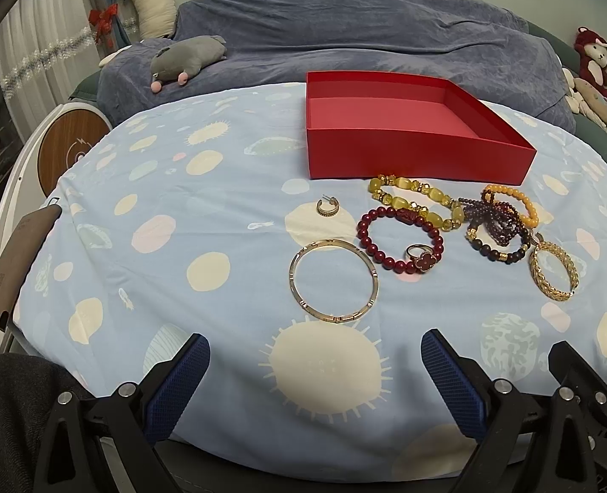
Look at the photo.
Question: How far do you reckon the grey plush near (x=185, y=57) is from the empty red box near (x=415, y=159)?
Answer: Approx. 110.8 cm

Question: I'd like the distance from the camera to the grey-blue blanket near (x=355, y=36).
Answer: Approx. 93.9 cm

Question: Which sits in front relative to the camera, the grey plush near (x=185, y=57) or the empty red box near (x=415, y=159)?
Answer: The empty red box

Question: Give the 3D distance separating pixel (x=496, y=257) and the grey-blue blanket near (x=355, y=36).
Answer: Approx. 128.9 cm

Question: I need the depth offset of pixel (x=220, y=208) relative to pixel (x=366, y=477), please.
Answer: Approx. 13.1 cm

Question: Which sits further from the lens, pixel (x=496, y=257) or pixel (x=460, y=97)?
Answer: Pixel (x=460, y=97)

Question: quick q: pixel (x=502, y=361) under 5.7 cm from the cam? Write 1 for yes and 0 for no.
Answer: 0

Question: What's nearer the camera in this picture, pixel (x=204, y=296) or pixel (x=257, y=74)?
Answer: Pixel (x=204, y=296)

